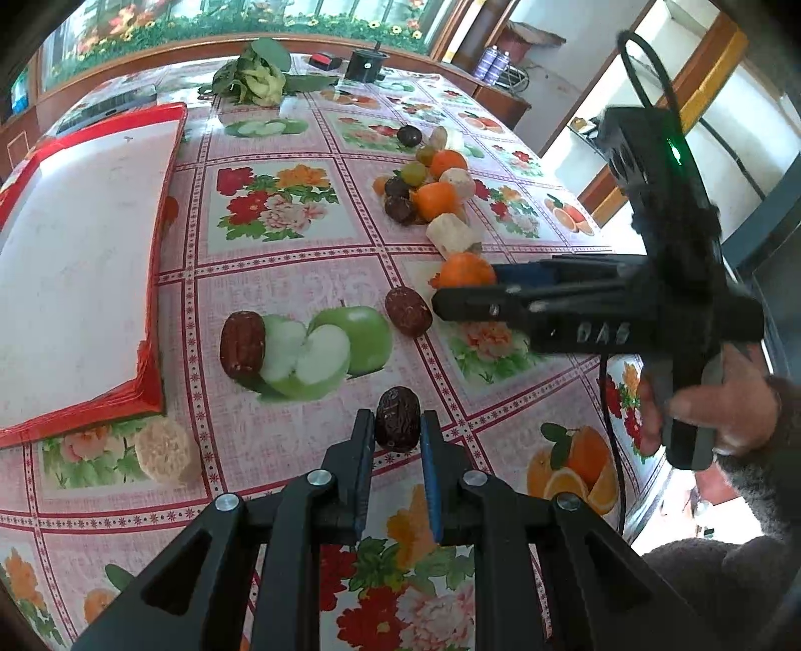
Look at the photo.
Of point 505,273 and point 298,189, point 505,273 is higher.
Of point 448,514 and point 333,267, point 333,267 is lower.
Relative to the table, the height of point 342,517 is 2.3 in.
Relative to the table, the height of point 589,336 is 3.2 in.
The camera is 5.4 in above the table.
